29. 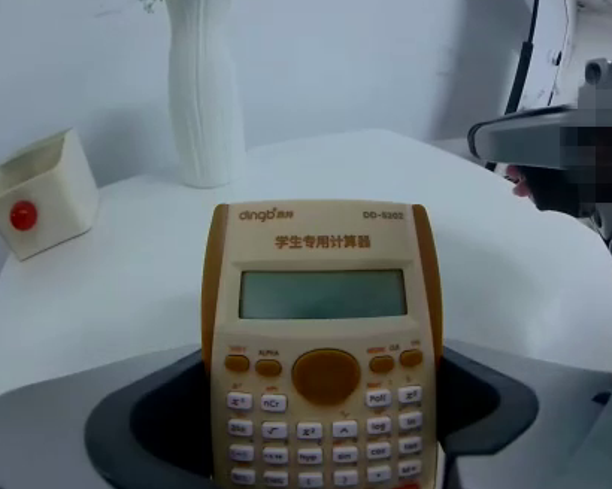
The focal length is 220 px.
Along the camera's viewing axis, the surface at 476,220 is 26cm out.
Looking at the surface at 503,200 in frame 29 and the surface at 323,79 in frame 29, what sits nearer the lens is the surface at 503,200 in frame 29.
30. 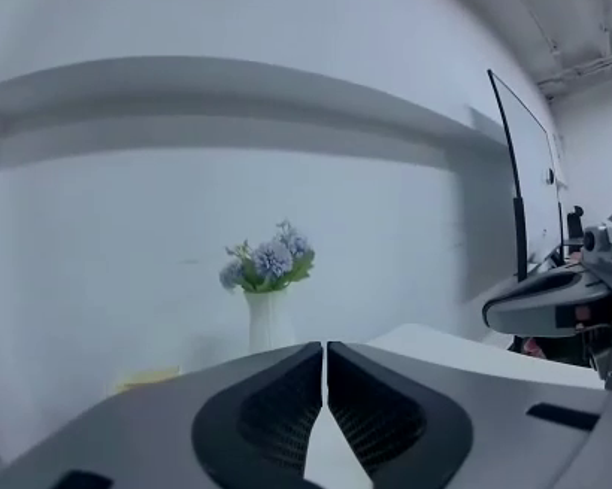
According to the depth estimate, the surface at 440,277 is 93cm from the camera.
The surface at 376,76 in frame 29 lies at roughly 58cm from the camera.
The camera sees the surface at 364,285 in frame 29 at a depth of 7cm.
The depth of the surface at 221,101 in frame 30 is 56cm.
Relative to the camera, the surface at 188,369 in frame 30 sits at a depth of 53cm.
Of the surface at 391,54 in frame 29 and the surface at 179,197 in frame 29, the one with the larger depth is the surface at 391,54 in frame 29.
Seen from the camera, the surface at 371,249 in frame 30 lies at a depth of 76cm.
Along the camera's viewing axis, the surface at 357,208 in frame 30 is 74cm out.
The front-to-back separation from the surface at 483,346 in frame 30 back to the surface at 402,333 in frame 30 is 19cm.
